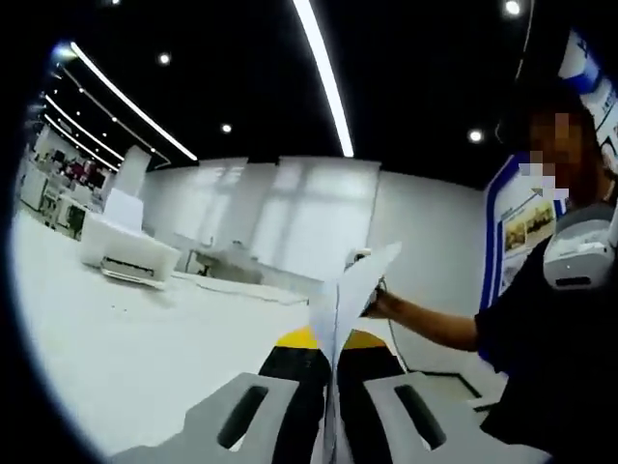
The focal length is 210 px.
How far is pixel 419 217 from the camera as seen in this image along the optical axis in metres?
2.418

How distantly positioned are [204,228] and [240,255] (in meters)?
1.430

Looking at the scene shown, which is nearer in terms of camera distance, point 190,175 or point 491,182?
point 491,182

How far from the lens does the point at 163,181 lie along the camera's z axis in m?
4.166

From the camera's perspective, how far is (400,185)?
2.623 m

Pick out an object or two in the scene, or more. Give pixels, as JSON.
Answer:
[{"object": "white table", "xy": [126, 348]}, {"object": "white printer", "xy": [126, 256]}]

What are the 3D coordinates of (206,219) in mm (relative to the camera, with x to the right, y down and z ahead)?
(-2181, -222, 3255)

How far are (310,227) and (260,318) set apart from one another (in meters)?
2.130

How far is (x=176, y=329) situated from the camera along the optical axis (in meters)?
0.318

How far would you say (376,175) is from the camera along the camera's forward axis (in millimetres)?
2809

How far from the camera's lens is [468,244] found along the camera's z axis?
6.969 feet

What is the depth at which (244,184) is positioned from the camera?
3302 millimetres

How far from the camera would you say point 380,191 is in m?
2.669

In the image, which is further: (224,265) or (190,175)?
(190,175)

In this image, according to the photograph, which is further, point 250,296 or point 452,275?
point 452,275

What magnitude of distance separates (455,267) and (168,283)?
8.741ft

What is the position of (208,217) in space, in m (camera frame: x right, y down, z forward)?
(-2.141, -0.256, 3.261)

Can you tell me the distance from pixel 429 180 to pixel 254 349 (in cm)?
285.5
